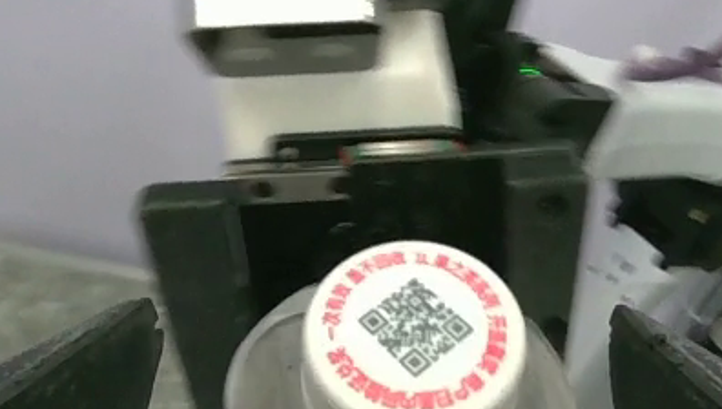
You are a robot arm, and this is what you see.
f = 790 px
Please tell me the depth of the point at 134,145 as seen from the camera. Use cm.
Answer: about 85.2 cm
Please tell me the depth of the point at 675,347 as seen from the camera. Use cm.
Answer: about 11.2 cm
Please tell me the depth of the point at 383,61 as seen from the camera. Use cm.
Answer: about 20.0 cm
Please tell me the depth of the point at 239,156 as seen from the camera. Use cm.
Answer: about 21.0 cm
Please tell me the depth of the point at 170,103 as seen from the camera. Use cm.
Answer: about 81.8 cm
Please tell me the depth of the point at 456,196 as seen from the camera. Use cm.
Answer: about 20.4 cm
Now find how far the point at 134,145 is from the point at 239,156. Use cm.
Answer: about 67.6 cm
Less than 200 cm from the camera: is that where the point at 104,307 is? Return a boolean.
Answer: true
